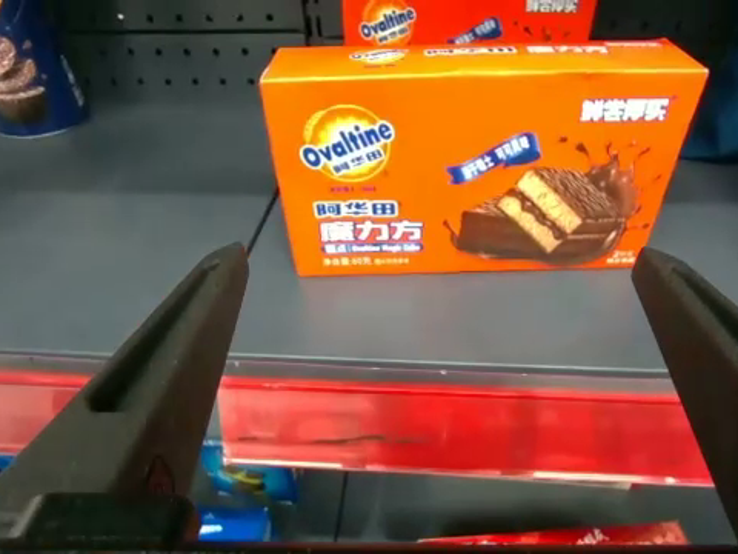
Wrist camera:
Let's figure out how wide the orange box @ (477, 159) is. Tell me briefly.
About 118mm across.
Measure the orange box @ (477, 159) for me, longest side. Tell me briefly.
Estimated 198mm.
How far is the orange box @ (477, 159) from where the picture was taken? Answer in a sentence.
The orange box @ (477, 159) sits about 247mm away.
